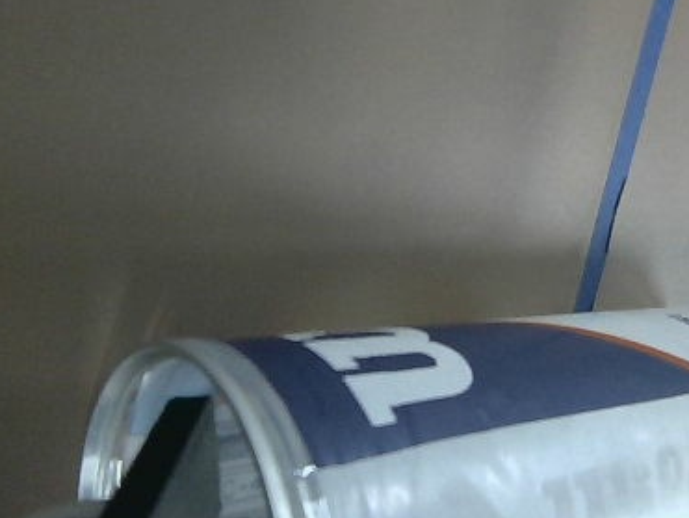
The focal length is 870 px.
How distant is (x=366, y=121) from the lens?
19.1cm

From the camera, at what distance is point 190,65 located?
16.3cm

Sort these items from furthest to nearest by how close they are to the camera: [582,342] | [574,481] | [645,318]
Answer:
1. [645,318]
2. [582,342]
3. [574,481]

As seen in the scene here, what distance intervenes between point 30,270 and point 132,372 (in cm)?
2.9

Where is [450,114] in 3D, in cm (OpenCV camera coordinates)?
(2.5, -3.5, 20.5)

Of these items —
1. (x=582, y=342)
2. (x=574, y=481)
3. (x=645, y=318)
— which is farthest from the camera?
(x=645, y=318)

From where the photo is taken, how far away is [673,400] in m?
0.190

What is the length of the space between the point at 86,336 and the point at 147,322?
1.2 cm

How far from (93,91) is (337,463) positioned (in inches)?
3.01

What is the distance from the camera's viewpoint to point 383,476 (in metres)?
0.141

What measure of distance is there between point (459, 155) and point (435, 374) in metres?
0.068

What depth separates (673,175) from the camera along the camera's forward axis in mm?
270

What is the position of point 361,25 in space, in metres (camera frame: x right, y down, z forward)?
(0.003, -0.050, 0.182)

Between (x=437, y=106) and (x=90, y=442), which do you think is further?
(x=437, y=106)

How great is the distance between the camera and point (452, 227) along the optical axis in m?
0.217

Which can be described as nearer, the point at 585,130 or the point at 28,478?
the point at 28,478

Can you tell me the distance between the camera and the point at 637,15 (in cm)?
23.5

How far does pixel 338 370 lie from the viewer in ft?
0.505

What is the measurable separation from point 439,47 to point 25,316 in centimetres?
10.4

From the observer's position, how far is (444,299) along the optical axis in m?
0.224

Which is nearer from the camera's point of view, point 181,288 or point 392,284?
point 181,288

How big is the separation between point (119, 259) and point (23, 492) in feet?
0.158

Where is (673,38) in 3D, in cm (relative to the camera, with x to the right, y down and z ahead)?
(9.7, -6.5, 24.8)
